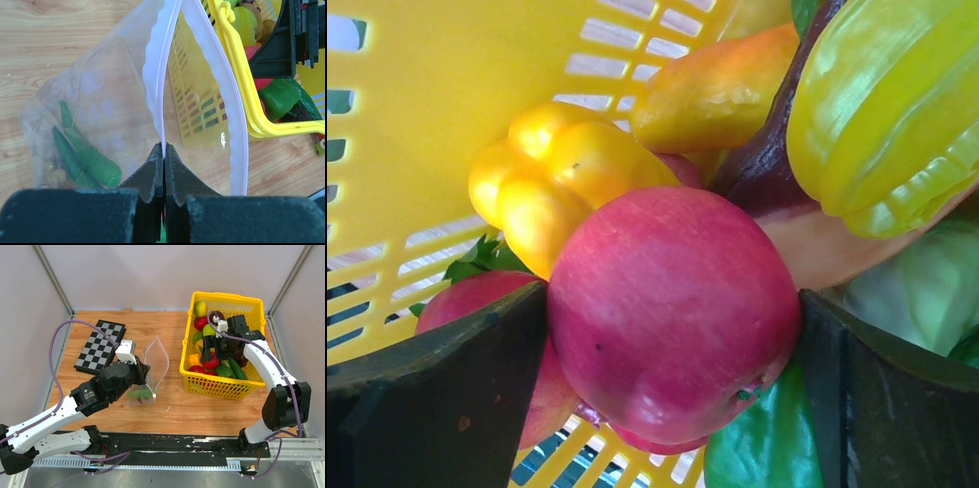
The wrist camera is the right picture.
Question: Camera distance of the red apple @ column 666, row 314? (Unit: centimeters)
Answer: Approximately 10.8 centimeters.

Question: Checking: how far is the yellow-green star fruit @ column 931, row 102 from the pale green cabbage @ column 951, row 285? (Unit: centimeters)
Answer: Approximately 9.3 centimeters.

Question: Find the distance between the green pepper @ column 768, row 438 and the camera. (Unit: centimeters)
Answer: Approximately 16.1 centimeters.

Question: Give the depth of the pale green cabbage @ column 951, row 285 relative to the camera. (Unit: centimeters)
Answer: Approximately 16.8 centimeters.

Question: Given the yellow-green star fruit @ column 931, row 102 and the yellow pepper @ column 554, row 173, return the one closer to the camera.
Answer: The yellow-green star fruit.

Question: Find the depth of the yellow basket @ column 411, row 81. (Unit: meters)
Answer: Approximately 0.124 meters.

